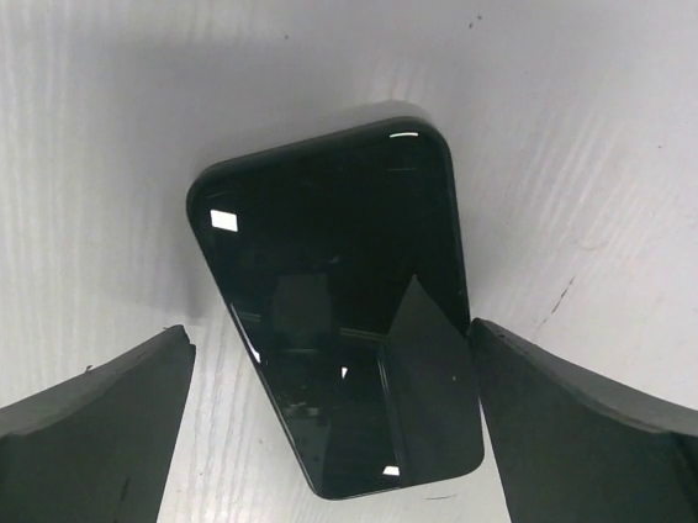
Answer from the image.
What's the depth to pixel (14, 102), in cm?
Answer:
11.9 cm.
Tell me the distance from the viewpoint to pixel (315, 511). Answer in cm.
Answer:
20.9 cm.
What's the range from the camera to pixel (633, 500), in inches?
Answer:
2.7 in.
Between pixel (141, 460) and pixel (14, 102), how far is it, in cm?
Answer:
9.4 cm.
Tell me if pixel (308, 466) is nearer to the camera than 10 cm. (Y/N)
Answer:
N.
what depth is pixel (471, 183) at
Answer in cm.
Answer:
13.9 cm.
